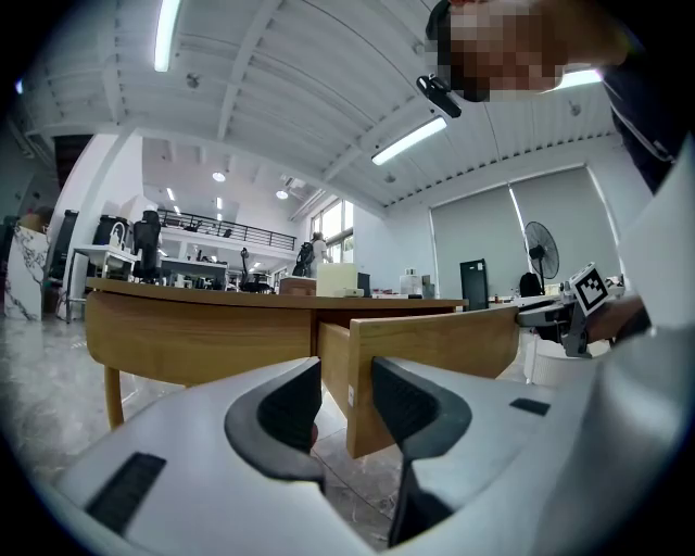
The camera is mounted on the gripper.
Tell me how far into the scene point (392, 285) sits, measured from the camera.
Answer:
Around 3.92 metres.
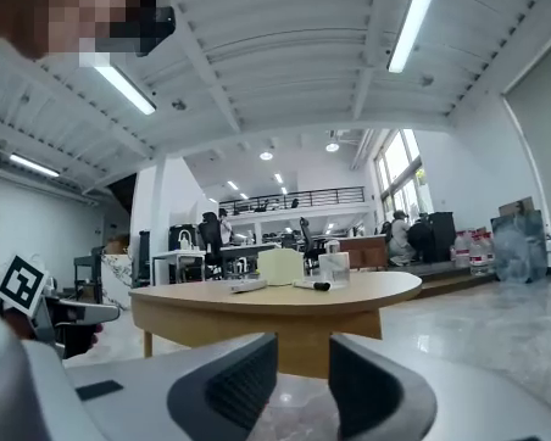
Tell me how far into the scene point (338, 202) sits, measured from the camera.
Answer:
Around 5.69 metres.
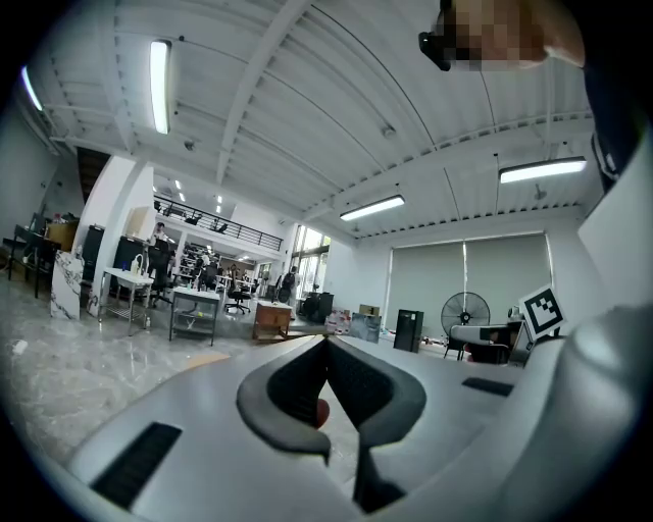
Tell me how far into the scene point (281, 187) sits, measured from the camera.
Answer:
Around 2.72 metres.
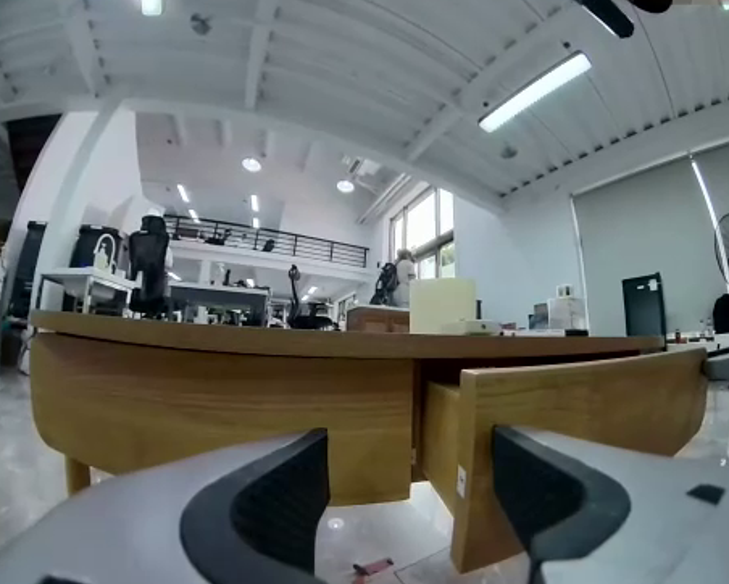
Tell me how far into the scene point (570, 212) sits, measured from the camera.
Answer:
Around 2.58 metres.
